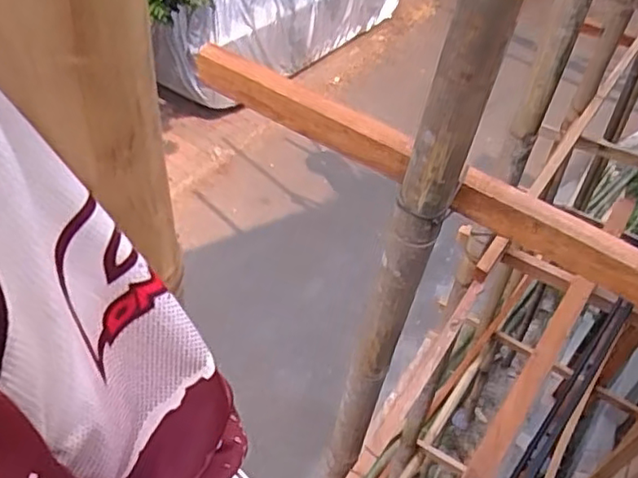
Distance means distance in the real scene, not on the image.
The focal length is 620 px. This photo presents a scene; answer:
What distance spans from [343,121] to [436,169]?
0.676 feet

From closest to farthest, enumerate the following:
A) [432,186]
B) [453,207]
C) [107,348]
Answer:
[107,348] < [432,186] < [453,207]

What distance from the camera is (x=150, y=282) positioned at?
0.897ft

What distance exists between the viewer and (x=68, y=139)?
0.234 meters

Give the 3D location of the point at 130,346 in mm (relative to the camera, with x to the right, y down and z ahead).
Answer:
(-84, 48, 283)

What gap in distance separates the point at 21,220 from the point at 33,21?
2.40 inches

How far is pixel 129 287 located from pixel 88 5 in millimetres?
118

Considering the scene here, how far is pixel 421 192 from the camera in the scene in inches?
31.10

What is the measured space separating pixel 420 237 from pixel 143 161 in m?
0.620

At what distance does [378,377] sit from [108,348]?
2.971ft

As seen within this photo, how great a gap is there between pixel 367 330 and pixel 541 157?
196.9cm

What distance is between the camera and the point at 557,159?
233.9 cm

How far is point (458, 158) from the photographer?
726 millimetres

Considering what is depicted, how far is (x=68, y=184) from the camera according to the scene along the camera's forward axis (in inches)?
9.51

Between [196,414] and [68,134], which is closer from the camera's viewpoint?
[68,134]

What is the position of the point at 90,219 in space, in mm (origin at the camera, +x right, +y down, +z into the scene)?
(-91, -8, 253)

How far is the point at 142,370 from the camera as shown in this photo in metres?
0.291

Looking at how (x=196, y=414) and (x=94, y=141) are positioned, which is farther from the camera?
(x=196, y=414)

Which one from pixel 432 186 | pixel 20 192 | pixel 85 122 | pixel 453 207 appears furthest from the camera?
pixel 453 207

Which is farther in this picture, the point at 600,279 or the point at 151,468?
the point at 600,279

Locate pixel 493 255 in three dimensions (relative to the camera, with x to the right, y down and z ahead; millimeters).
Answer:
(537, 50, 1885)

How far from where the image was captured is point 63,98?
0.221 metres

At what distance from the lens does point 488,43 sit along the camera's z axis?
61.3cm
